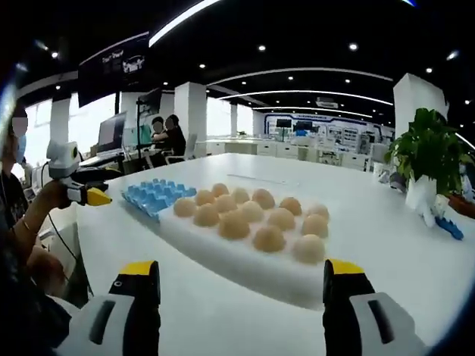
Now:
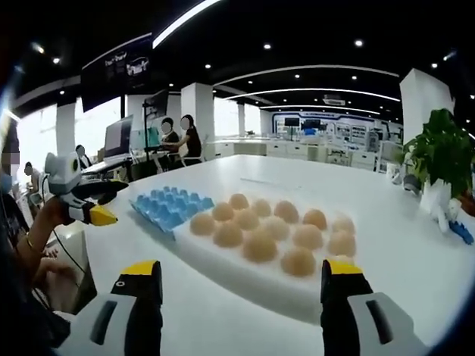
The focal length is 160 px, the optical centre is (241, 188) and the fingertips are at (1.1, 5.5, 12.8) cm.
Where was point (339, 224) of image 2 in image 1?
[313, 211]
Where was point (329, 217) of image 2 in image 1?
[305, 205]
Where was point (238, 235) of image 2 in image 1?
[215, 216]
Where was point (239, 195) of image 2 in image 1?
[221, 185]
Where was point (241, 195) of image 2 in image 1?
[222, 185]
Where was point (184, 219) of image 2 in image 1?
[169, 204]
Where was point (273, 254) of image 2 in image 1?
[245, 233]
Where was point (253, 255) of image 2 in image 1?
[227, 233]
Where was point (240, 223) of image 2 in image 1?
[218, 207]
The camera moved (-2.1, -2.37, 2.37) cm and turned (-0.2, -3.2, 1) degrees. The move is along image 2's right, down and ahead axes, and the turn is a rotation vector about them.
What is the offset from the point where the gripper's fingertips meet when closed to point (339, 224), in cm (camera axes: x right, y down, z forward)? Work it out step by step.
Match in image 1: (313, 211)
Lens distortion: too large to triangulate
Depth by eye ≈ 21.4 cm
Right of the camera ≈ 15.5 cm
Down from the camera ≈ 5.8 cm
From the fingertips = (right, down, depth) - fingertips = (15.5, 5.8, 21.4) - (1.1, 5.5, 12.8) = (14.4, 0.3, 8.6) cm
Between the fingers? no
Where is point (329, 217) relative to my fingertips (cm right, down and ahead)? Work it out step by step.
Match in image 1: (305, 205)
Lens distortion: too large to triangulate
Depth by eye ≈ 27.1 cm
Right of the camera ≈ 17.0 cm
Down from the camera ≈ 5.6 cm
From the fingertips = (right, down, depth) - fingertips = (17.0, 5.6, 27.1) - (1.1, 5.5, 12.8) = (15.9, 0.1, 14.3) cm
Between the fingers? no
